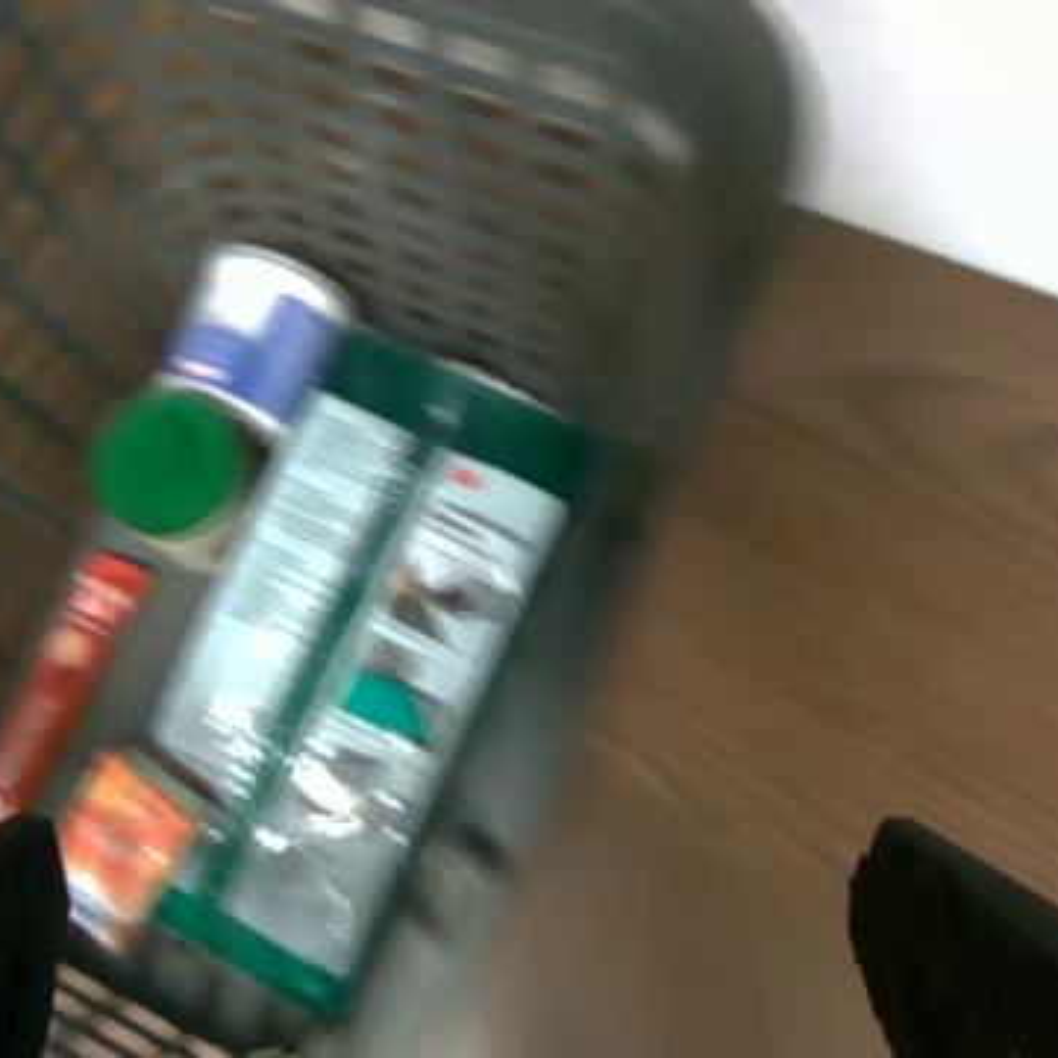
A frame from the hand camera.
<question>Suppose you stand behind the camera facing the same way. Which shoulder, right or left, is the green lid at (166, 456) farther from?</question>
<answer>right</answer>
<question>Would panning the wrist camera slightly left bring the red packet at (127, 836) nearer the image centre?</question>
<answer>yes</answer>
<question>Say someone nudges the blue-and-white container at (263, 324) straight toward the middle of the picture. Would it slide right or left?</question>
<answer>right</answer>
